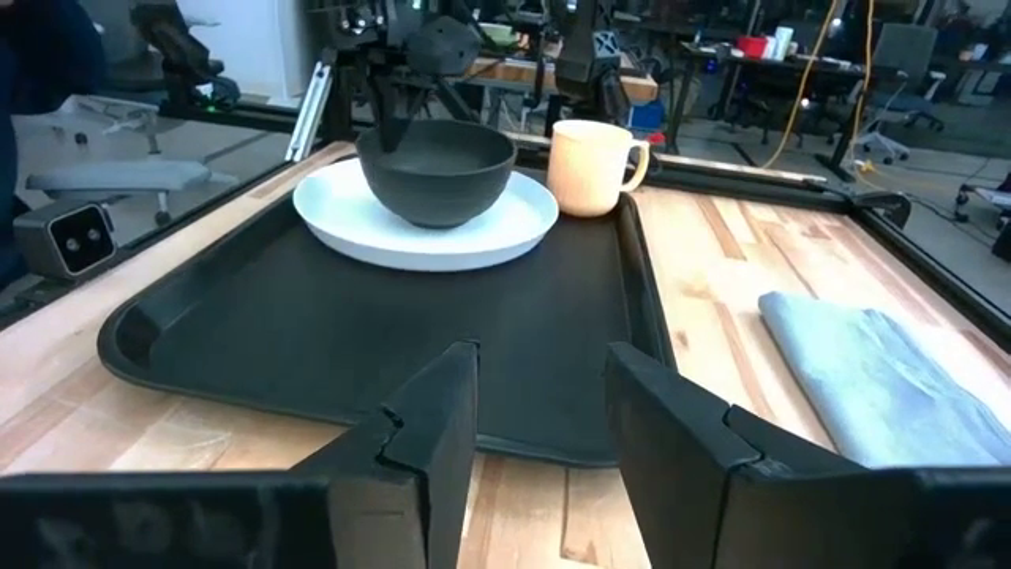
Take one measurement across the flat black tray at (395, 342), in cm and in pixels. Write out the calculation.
Physical size ≈ 34.9 cm
Opposite edges: (110, 319), (667, 342)
Apparent size = sqrt((667 - 110)^2 + (342 - 319)^2) = 557 px
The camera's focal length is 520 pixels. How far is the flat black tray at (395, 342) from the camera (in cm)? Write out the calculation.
Depth = focal length * physical size / apparent size = 520 * 34.9 / 557 = 32.6 cm
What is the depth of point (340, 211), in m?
0.495
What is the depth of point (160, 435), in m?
0.264
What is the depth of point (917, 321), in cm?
44.7
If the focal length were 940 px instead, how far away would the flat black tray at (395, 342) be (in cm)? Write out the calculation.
Depth = focal length * physical size / apparent size = 940 * 34.9 / 557 = 58.9 cm
